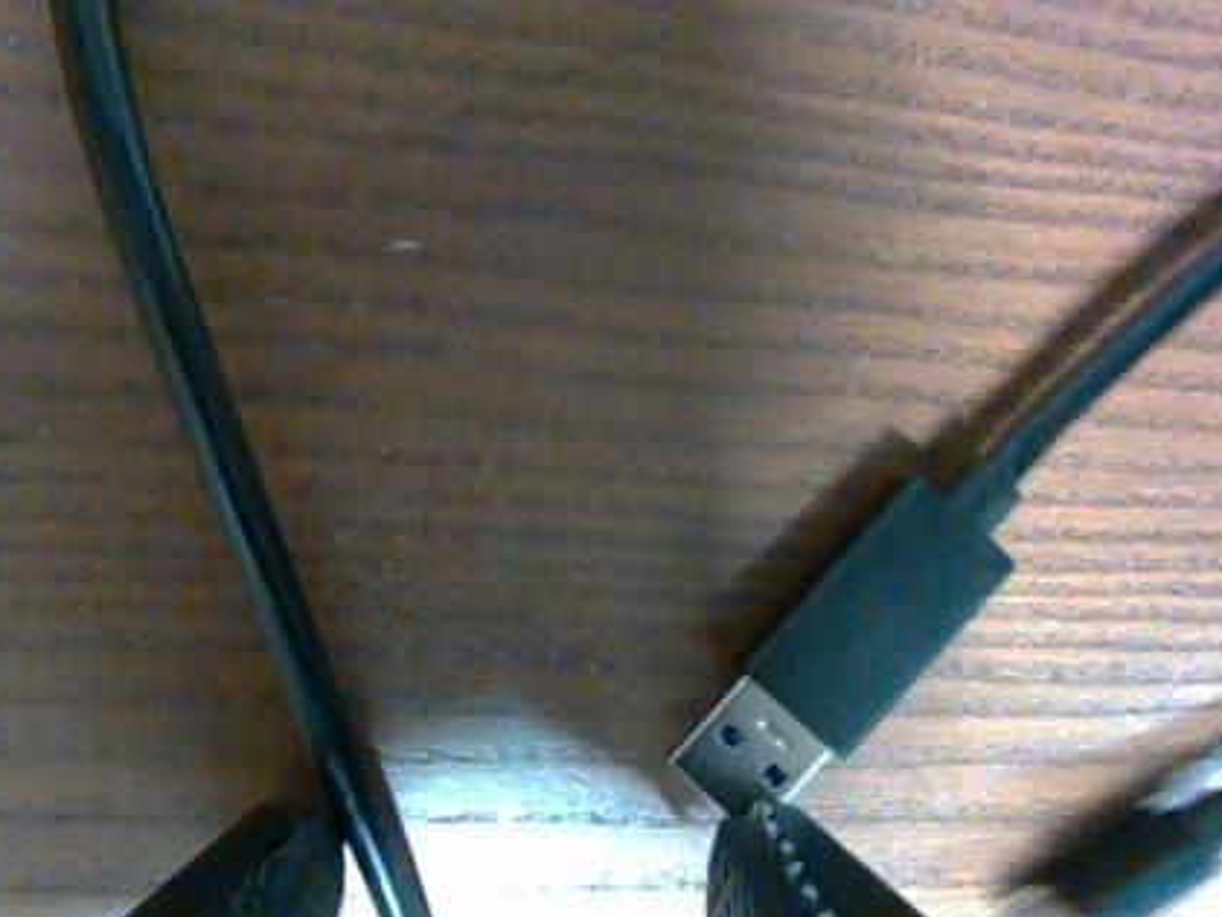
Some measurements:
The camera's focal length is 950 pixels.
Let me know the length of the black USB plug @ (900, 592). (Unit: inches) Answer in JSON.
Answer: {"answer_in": 1.8}
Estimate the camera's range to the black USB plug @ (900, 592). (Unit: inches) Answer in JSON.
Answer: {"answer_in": 3.9}
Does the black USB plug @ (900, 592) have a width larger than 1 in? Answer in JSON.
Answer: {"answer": false}
